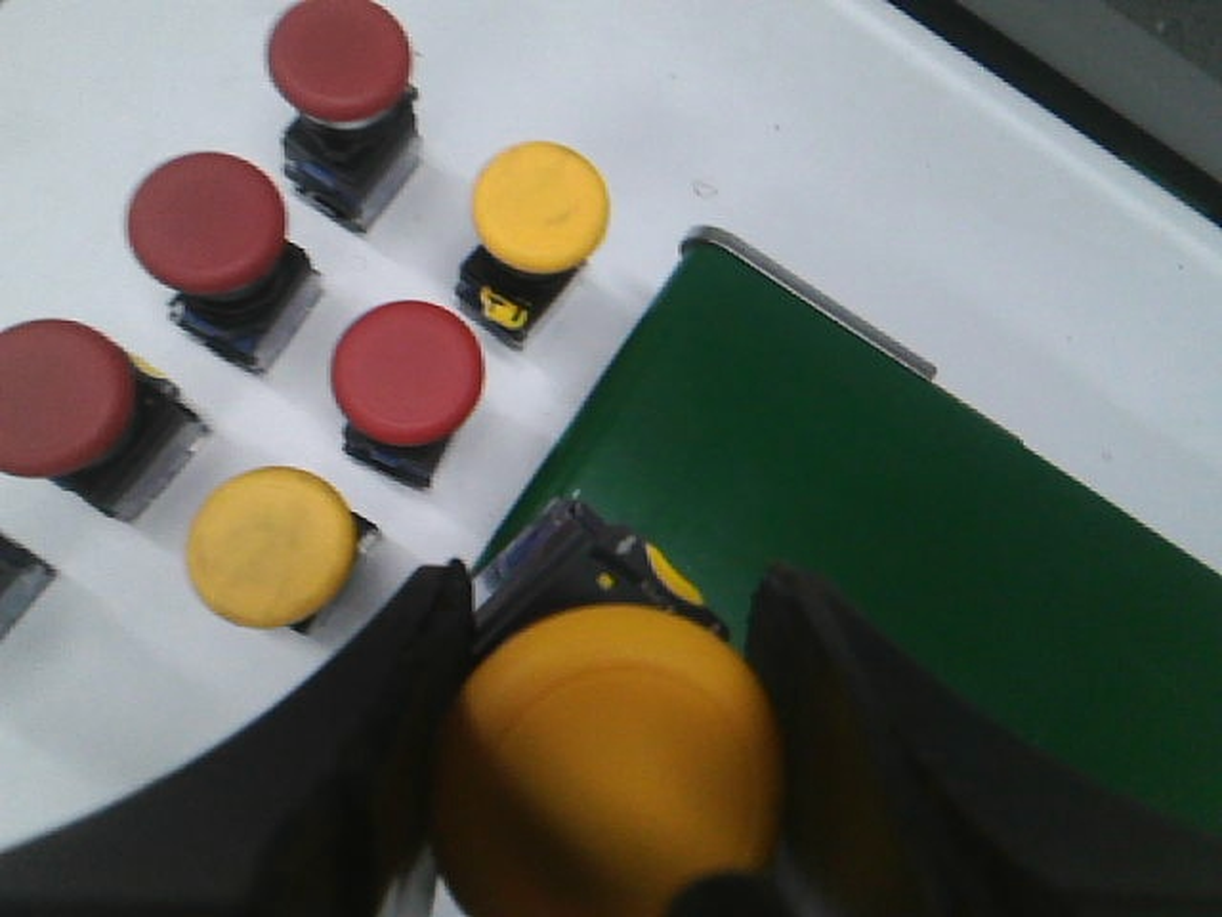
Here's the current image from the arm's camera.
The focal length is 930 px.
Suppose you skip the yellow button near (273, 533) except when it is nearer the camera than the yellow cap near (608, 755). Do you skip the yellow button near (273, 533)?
yes
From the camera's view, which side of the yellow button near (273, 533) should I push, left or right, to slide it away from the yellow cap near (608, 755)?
right
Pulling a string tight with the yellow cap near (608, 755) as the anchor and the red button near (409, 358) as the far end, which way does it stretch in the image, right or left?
left
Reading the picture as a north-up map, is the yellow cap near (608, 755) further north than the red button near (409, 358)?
no
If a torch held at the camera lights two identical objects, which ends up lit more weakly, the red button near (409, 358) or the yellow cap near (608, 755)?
the red button
